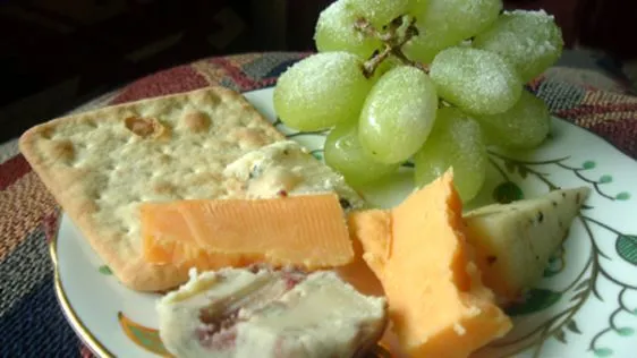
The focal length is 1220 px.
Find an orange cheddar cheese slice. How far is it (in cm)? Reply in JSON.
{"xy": [247, 232], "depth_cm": 28.7}
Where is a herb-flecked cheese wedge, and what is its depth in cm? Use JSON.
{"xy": [520, 238], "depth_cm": 28.8}
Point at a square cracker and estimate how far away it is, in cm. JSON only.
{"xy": [142, 167], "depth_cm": 32.9}
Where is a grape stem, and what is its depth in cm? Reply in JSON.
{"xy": [389, 42], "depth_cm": 31.8}
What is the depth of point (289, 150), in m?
0.327
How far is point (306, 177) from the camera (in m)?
0.317
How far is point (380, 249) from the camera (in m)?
0.284
